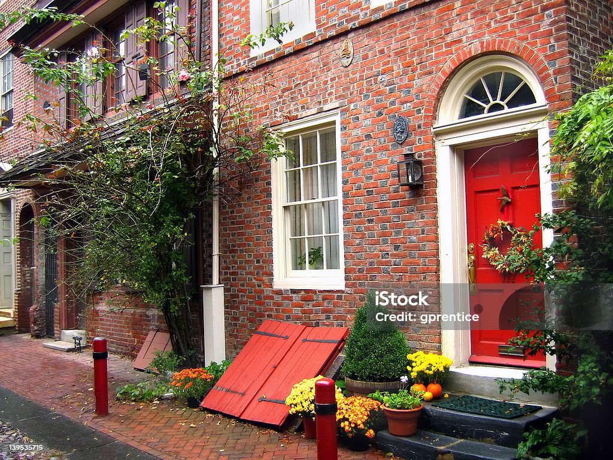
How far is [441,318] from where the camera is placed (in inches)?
228

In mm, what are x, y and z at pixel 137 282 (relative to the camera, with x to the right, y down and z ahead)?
(-2203, 682, 7438)

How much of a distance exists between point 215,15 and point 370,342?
17.7 feet

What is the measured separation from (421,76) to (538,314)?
9.07 ft

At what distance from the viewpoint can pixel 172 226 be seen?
7254 mm

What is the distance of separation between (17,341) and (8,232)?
3.50 meters

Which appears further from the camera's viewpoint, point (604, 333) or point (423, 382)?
point (423, 382)

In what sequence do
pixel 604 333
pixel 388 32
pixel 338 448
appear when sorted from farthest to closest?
pixel 388 32 > pixel 338 448 > pixel 604 333

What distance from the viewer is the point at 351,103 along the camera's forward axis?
6660mm

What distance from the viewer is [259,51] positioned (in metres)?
7.84

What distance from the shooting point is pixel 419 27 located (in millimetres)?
6062

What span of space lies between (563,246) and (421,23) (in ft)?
9.57

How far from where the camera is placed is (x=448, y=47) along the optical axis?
5.82 meters

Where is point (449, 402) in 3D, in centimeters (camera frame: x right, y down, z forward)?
(133, 160, 532)

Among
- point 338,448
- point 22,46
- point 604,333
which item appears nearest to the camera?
point 604,333

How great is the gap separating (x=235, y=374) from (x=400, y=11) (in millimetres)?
4583

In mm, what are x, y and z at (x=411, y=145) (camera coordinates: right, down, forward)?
(1112, -890, 6043)

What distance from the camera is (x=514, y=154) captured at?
18.3 feet

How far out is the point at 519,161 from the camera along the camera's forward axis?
5.55m

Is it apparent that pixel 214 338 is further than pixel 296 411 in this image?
Yes

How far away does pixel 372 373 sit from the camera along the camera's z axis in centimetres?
558

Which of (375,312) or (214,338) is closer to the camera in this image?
(375,312)

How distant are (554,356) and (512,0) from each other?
330 centimetres
